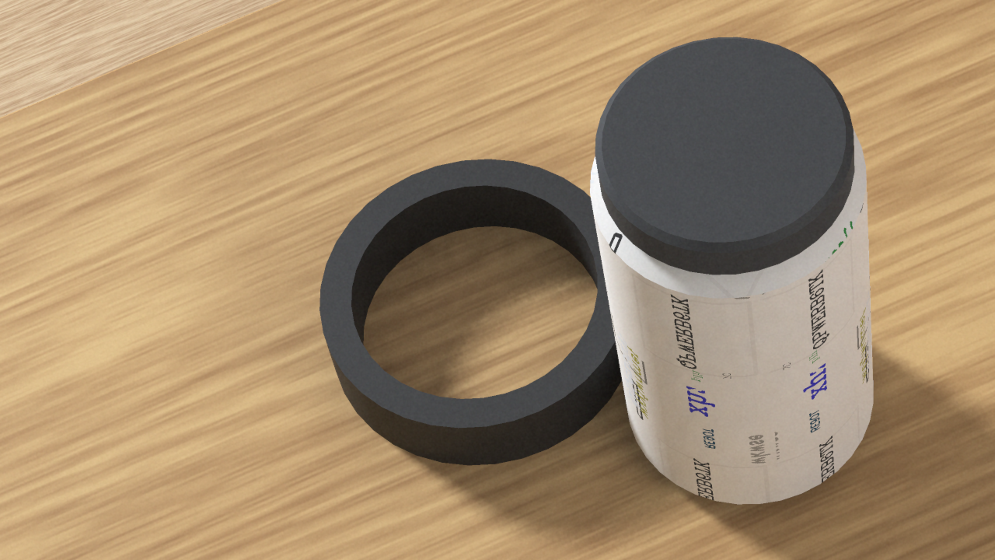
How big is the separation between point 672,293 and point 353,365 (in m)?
0.149

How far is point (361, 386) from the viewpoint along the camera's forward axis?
94.2cm

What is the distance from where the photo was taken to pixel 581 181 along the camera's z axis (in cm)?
99.9

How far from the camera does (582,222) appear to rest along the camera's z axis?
96.3 centimetres

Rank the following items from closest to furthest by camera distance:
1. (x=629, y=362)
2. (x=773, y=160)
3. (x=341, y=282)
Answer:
(x=773, y=160), (x=629, y=362), (x=341, y=282)

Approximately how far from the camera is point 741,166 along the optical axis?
2.695 feet

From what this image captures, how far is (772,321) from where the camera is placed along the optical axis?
83.7 centimetres

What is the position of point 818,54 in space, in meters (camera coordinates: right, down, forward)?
(0.104, -0.073, 1.014)

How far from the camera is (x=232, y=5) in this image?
222.0cm

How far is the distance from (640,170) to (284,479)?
0.190 meters

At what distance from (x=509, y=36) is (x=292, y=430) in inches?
6.25

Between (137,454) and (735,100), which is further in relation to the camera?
(137,454)

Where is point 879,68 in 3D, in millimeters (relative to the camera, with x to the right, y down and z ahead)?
(123, -68, 1008)

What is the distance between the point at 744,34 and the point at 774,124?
0.198 m

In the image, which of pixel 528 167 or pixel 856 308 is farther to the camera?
pixel 528 167

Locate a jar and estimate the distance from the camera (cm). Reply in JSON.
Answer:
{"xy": [737, 267], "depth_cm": 81.7}

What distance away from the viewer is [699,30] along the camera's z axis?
1.024 metres

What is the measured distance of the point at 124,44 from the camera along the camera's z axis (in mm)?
2213
